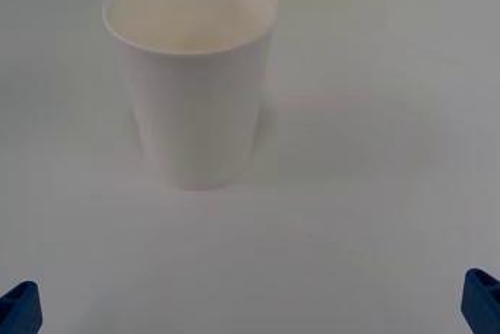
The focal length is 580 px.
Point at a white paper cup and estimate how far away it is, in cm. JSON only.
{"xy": [195, 63], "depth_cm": 20.9}
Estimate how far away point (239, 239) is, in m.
0.247
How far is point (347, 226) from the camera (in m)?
0.254
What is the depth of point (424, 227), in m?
0.254
